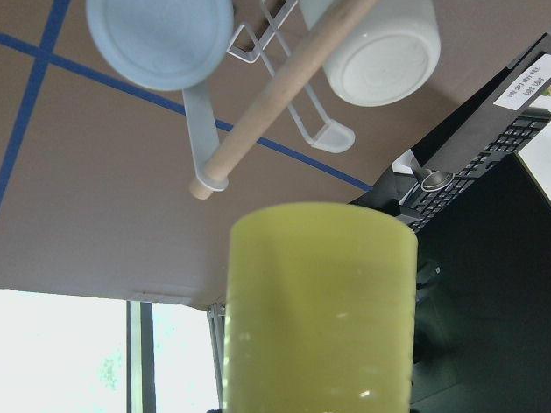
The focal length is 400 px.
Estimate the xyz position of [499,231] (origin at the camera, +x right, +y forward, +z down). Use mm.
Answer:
(283, 510, 31)

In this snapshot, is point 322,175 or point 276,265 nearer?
point 276,265

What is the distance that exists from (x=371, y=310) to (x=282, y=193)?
1.380ft

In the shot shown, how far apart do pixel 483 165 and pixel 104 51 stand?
2.356ft

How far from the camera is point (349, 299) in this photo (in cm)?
11.5

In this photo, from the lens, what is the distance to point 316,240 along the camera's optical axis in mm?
118

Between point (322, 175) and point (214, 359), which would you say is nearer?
point (322, 175)

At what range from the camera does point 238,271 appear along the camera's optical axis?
131 mm

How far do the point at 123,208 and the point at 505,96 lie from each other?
19.89 inches

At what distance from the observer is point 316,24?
0.166m

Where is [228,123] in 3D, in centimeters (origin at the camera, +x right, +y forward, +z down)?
(-4.9, 41.9, -8.6)

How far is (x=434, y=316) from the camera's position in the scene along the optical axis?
23.02 inches

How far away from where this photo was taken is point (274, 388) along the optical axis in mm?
112

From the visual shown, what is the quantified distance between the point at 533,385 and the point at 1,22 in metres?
0.611

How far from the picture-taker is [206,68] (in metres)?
0.174

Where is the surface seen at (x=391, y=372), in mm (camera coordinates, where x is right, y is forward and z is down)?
(33, 117, 48)

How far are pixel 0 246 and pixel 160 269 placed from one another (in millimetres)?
210

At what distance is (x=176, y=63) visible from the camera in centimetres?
16.9

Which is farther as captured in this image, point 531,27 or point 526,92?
point 526,92

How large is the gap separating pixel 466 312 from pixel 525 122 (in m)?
0.339

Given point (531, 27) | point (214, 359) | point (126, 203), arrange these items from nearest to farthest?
point (531, 27)
point (126, 203)
point (214, 359)

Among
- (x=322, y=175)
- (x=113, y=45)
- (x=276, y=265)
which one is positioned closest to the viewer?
(x=276, y=265)

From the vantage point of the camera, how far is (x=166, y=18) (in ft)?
0.525
